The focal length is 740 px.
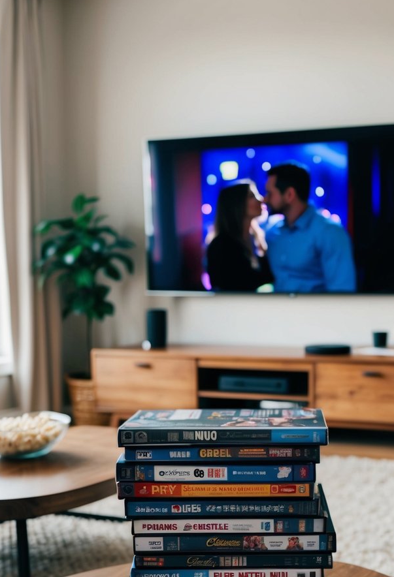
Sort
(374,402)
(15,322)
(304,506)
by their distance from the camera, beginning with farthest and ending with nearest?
1. (15,322)
2. (374,402)
3. (304,506)

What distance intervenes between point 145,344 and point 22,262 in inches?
34.3

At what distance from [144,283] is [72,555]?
2.52 m

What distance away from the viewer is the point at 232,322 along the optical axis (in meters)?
4.39

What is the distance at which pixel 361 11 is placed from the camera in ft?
13.2

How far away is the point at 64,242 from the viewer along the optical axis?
429 centimetres

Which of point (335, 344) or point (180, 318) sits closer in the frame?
point (335, 344)

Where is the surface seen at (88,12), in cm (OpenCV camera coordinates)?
(-69, -175, 481)

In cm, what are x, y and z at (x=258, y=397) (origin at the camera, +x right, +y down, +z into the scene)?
(32, 57, 379)

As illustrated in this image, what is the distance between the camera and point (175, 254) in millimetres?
4411

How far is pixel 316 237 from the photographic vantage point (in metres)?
4.05

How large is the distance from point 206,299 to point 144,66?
58.8 inches

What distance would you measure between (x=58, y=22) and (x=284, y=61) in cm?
157

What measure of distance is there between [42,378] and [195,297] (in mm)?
1030

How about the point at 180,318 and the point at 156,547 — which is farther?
the point at 180,318

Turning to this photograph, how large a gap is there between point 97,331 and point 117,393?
2.67 feet

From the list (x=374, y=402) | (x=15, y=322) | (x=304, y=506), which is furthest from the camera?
(x=15, y=322)

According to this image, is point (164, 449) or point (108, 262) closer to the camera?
point (164, 449)

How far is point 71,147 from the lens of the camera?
4914mm

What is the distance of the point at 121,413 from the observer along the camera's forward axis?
4132 mm

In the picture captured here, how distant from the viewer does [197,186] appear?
4317 mm

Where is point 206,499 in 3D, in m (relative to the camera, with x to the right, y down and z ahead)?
(0.01, 0.26, 0.90)

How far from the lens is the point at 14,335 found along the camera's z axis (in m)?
4.30
